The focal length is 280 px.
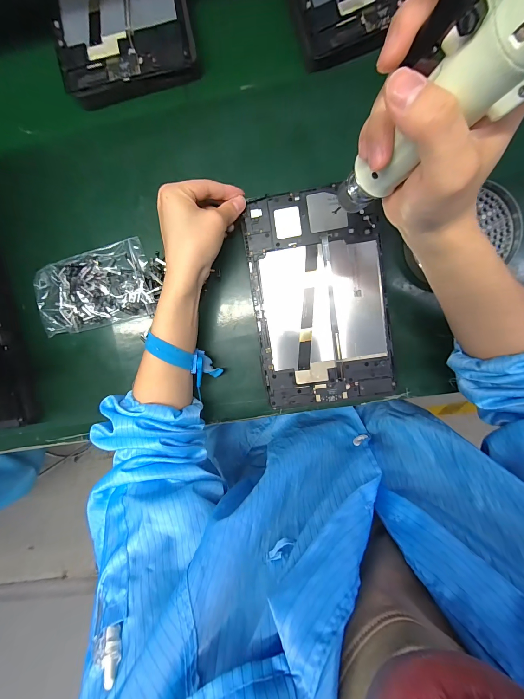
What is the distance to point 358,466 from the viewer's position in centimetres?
27.1

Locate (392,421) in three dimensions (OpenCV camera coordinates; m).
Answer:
(0.172, 0.095, 0.367)

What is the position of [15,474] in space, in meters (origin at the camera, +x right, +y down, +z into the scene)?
(-0.665, 0.337, 0.731)

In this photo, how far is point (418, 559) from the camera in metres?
0.19

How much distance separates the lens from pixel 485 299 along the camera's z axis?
23.0 centimetres

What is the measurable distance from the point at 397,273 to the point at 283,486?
285 millimetres

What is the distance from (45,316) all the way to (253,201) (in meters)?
0.29

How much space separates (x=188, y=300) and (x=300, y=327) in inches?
5.18

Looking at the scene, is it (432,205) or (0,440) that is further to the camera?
(0,440)

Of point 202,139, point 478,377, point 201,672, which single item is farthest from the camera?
point 202,139

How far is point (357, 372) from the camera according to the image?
0.33 meters

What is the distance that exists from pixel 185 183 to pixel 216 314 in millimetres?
147

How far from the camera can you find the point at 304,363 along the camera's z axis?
33.3 centimetres

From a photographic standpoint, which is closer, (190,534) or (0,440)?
(190,534)

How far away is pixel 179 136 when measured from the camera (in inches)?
13.77

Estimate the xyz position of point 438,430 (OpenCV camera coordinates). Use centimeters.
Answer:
(19.5, 9.0, 30.8)

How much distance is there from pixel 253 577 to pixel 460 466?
0.700 ft

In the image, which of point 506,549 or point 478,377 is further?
point 478,377

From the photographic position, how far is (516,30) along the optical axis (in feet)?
0.35

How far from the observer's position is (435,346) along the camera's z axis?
1.115ft

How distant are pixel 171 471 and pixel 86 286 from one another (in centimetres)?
25.5

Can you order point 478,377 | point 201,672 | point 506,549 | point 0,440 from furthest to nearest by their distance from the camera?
1. point 0,440
2. point 478,377
3. point 506,549
4. point 201,672

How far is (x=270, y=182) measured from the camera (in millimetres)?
337
